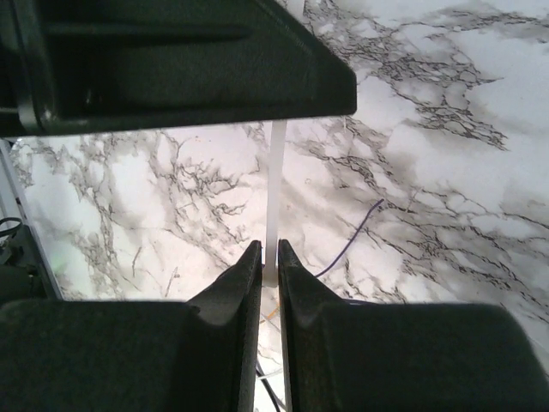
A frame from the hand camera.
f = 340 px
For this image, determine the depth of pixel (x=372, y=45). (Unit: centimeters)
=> around 30.1 centimeters
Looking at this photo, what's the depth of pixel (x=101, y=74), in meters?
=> around 0.088 meters
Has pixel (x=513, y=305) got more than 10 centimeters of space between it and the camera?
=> yes
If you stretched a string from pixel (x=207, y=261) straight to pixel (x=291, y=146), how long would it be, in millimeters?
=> around 130 millimeters
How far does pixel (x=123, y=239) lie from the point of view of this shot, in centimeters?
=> around 36.4 centimeters
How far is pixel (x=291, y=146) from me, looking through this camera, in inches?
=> around 12.1 inches
